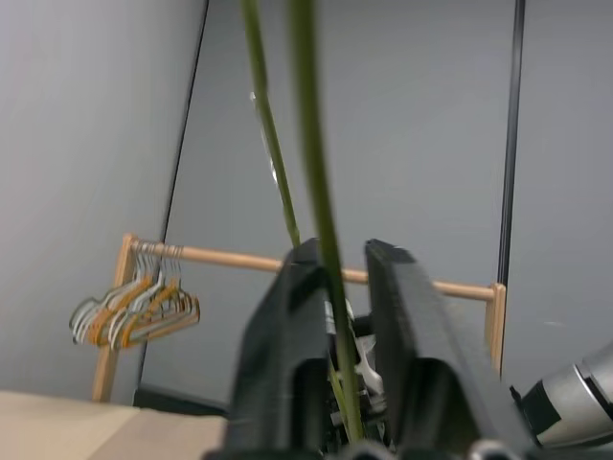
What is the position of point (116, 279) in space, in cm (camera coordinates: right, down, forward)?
(-37.4, 9.7, 74.5)

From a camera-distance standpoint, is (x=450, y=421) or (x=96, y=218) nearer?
(x=450, y=421)

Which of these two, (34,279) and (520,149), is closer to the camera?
(34,279)

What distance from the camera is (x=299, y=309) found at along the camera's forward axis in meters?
0.070

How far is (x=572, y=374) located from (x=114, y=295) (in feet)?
2.285

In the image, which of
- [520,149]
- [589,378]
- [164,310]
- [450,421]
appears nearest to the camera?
[450,421]

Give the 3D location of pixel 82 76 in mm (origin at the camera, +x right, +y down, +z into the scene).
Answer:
(-537, -375, 903)

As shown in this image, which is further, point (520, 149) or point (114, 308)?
point (520, 149)

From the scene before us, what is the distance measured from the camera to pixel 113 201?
3.524 ft

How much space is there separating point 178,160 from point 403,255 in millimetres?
1447

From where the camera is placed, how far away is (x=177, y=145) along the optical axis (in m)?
1.389

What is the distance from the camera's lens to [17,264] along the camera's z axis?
79.7 cm

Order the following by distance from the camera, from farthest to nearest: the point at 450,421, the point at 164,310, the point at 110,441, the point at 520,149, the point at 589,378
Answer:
the point at 520,149
the point at 164,310
the point at 110,441
the point at 589,378
the point at 450,421

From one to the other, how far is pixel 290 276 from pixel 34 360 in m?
1.055

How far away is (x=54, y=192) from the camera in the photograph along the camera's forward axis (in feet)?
2.840

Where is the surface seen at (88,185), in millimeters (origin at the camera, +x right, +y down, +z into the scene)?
(-558, -117, 967)

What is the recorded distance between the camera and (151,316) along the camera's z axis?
710mm

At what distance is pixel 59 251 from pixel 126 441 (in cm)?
53.4

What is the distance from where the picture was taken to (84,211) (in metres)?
0.965

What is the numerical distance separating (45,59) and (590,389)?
42.07 inches

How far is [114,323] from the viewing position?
630 mm

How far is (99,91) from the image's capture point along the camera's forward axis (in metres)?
0.957

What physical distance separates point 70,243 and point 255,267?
0.513 meters
